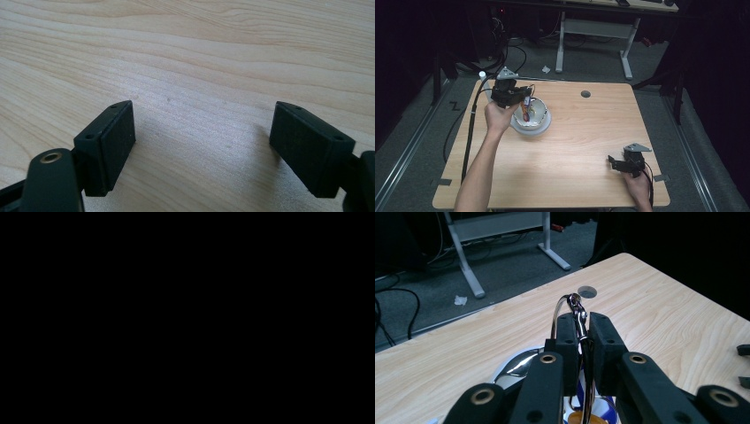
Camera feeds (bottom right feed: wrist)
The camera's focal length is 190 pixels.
what depth is pixel (610, 360) at
Report lengths in mm. Leave out the unit. Answer: 80
Estimate, in the real 3D scene, the distance from pixel (736, 387) to pixel (543, 398). Report lengths in mm. Leave out the unit. Answer: 435
Which is the far one, pixel (543, 398) or pixel (570, 349)? Answer: pixel (570, 349)
Is distance camera to pixel (736, 387) smaller than 200 millimetres? (Y/N) Answer: N.
